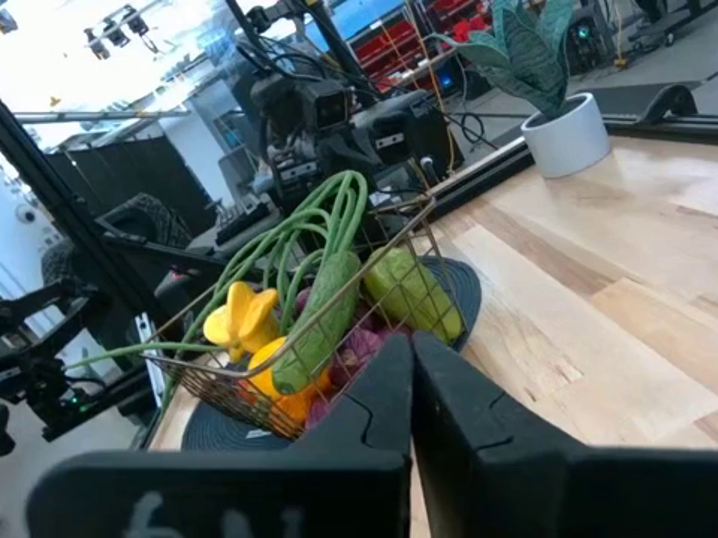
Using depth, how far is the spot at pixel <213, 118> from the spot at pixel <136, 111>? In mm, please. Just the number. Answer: 662
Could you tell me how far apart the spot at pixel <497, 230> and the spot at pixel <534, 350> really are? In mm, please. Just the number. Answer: 223
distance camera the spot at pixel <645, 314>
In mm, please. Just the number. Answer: 326
